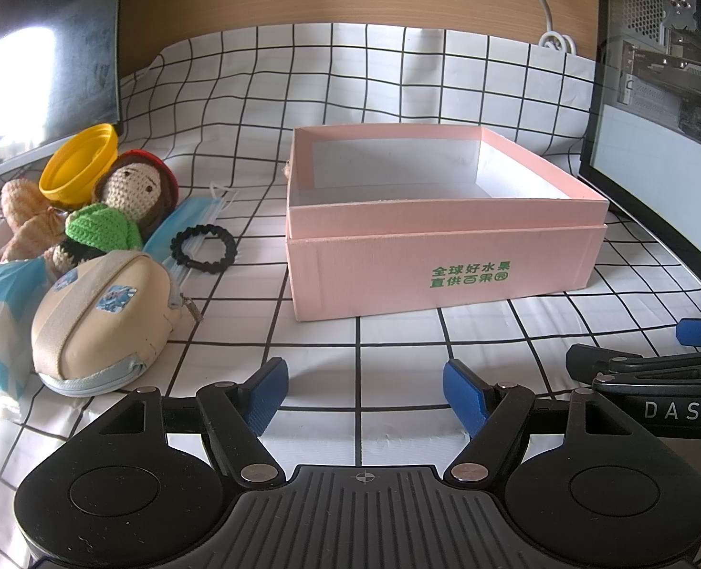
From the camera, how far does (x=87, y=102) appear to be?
0.894ft

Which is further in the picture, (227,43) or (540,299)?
(227,43)

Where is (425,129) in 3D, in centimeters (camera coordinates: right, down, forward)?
(7.2, -15.2, 32.1)

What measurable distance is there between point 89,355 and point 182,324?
7.0 centimetres

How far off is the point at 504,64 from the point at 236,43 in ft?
1.053

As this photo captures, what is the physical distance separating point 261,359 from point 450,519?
14.7 centimetres

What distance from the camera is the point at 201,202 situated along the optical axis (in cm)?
31.3

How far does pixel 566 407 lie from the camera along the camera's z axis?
79mm

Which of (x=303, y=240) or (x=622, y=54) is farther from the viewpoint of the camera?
(x=622, y=54)

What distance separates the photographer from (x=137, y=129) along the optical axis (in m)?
0.383

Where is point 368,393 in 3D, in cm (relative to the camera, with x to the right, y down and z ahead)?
(0.8, 5.1, 16.2)

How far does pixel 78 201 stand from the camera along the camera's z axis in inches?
9.98

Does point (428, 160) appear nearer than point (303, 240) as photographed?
No

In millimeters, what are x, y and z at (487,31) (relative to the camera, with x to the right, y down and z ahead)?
(162, -306, 326)

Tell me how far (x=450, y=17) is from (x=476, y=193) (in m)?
0.226

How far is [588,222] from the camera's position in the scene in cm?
18.1

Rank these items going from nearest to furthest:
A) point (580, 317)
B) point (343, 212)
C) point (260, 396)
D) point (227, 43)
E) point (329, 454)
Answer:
point (260, 396), point (329, 454), point (343, 212), point (580, 317), point (227, 43)

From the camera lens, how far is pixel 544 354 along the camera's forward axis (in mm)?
174

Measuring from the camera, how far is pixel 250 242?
27.6 cm

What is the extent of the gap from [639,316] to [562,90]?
273 mm

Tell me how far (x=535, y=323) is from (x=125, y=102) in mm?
545

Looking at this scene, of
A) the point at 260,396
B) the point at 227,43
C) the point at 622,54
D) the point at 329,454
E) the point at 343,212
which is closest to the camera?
the point at 260,396

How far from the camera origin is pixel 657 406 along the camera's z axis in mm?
86
